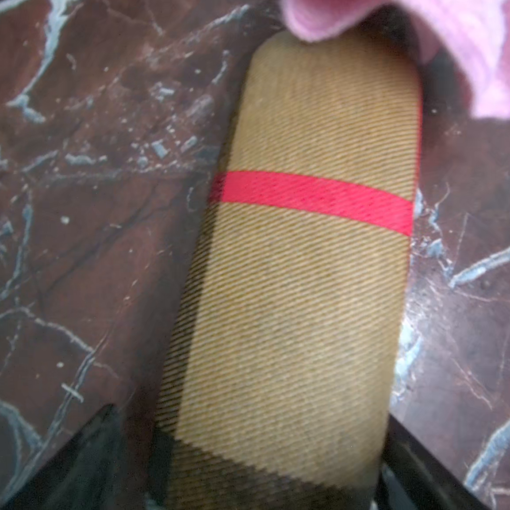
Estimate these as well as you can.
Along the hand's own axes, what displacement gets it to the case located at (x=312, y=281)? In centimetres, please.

Right 2.0 cm, then up 4.4 cm, then forward 0.5 cm

